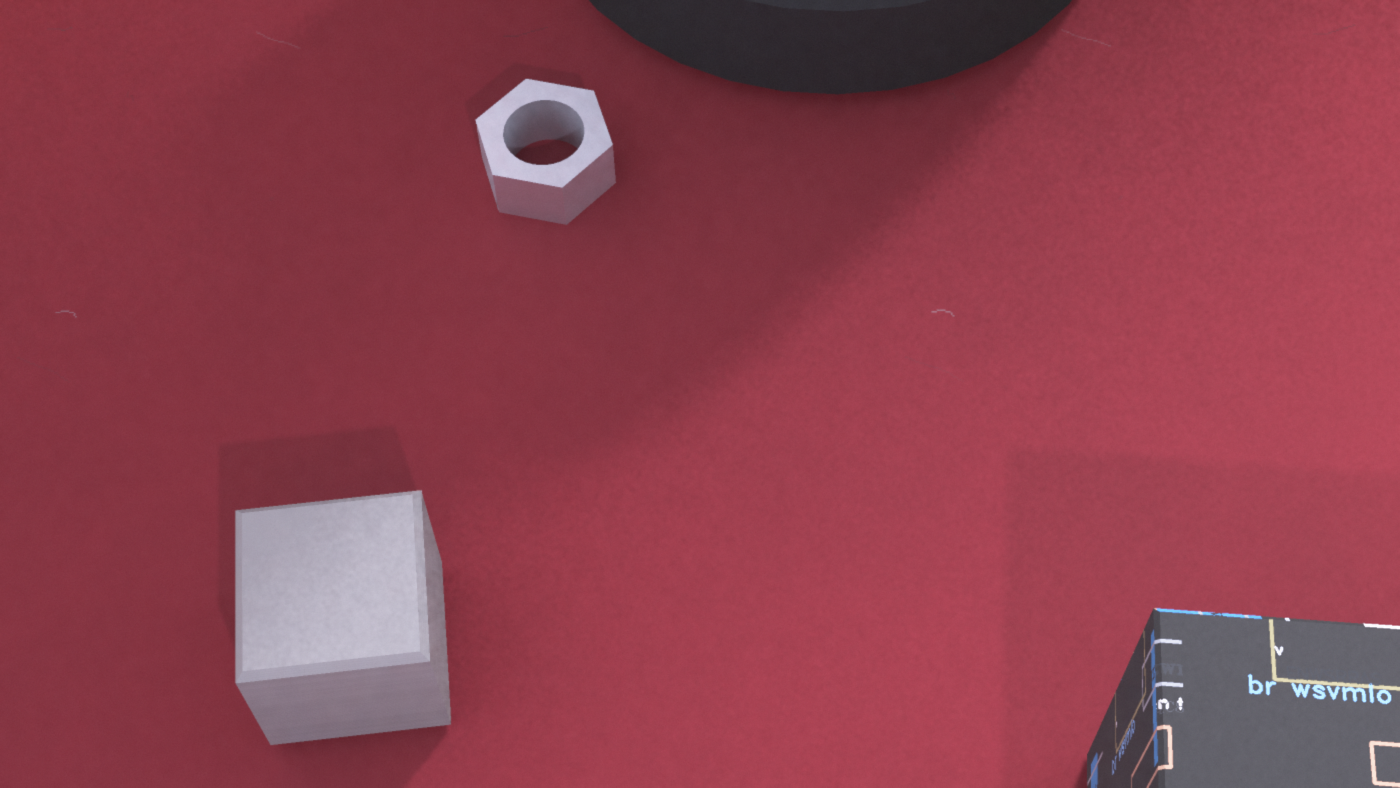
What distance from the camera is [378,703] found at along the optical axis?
353mm

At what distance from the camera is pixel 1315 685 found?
0.298 meters

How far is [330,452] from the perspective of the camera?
15.56 inches

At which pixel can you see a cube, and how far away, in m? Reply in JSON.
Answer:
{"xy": [341, 618], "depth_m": 0.342}

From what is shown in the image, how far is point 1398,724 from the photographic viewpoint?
0.967 ft

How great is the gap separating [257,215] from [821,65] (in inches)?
4.86

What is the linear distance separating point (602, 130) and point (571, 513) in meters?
0.083

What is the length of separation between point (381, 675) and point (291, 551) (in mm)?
27

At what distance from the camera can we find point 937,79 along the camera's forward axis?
435mm

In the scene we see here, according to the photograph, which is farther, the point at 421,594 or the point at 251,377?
the point at 251,377

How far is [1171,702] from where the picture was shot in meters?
0.297

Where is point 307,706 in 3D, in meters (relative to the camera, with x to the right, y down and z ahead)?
(-0.069, 0.055, 0.350)

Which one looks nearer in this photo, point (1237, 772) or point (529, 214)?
point (1237, 772)

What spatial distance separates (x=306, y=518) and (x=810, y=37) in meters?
0.149

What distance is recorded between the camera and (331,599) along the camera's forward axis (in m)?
0.344

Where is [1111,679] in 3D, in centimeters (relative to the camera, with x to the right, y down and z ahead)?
(7.6, 5.3, 37.0)

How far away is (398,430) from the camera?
398 mm
